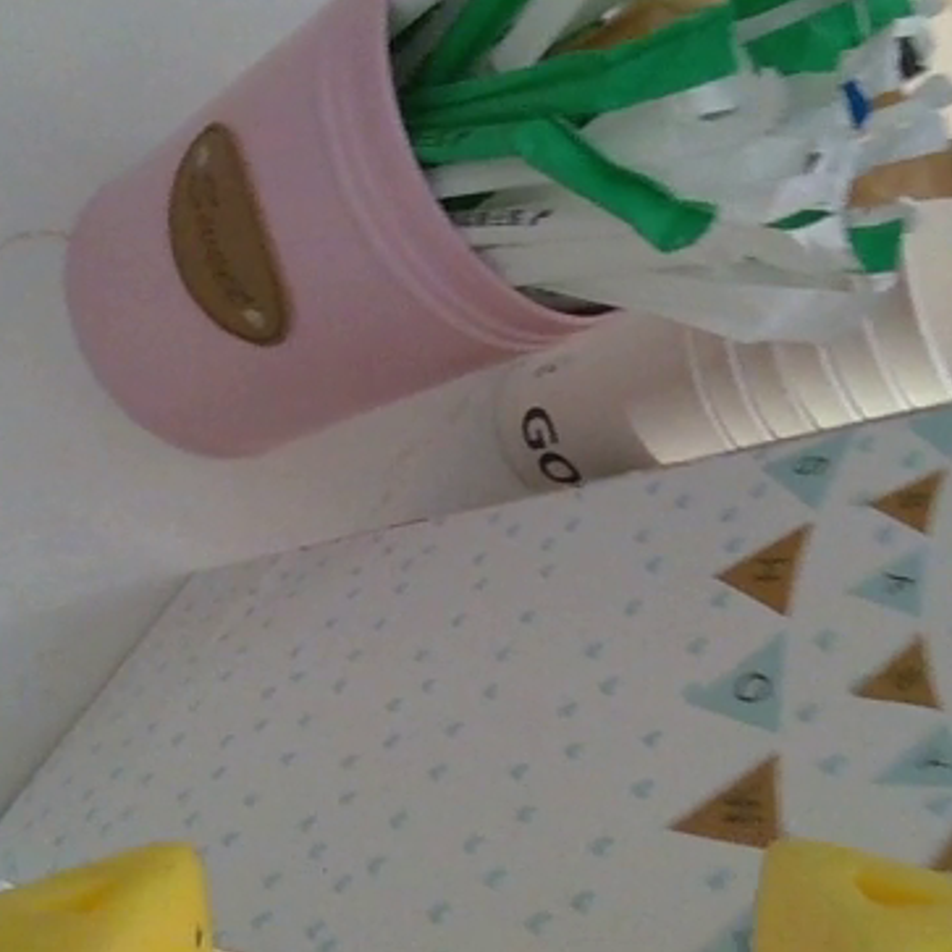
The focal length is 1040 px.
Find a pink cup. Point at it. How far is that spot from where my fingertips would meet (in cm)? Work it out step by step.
Where the fingertips would meet: pixel (482, 893), depth ≈ 9.4 cm
Pink cup: pixel (339, 300), depth ≈ 25.1 cm
Ahead = object depth - fingertip depth = 25.1 - 9.4 = 15.7 cm
Right of the fingertips ≈ -3.2 cm
Down from the fingertips ≈ -8.6 cm
Total distance = √(ahead² + right² + down²) = √(15.7² + (-3.2)² + (-8.6)²) = 18.2 cm
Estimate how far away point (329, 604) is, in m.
0.258
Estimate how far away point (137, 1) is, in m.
0.360
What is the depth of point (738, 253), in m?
0.203
